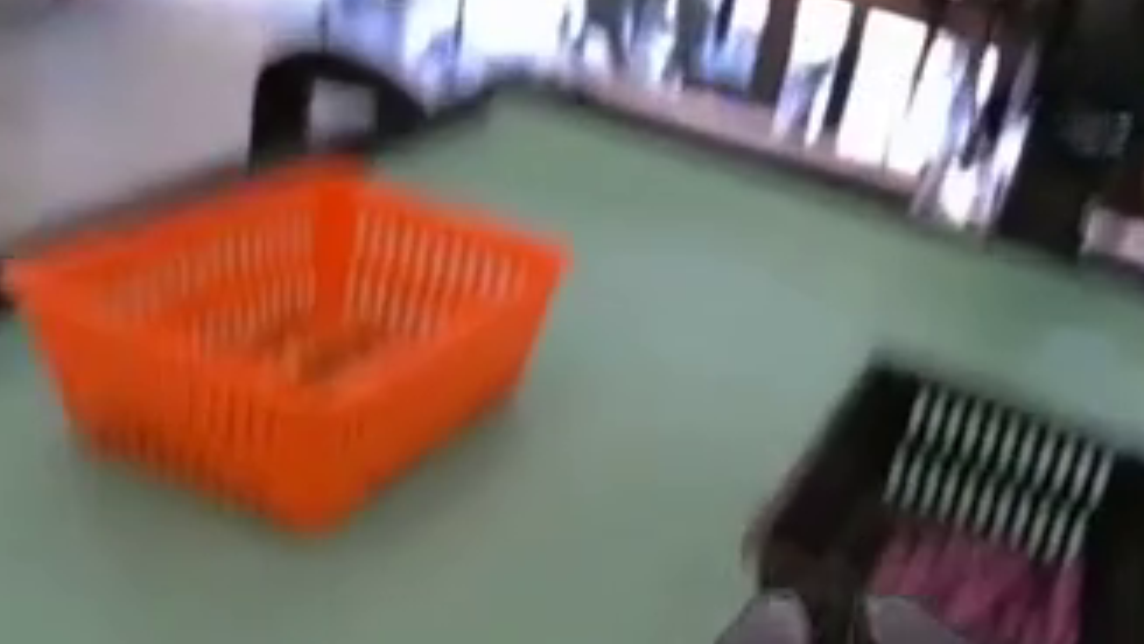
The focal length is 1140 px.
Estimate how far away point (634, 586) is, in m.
0.36
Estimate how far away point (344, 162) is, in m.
0.60
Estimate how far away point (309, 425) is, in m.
0.31
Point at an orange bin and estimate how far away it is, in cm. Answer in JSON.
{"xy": [281, 330], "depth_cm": 43.2}
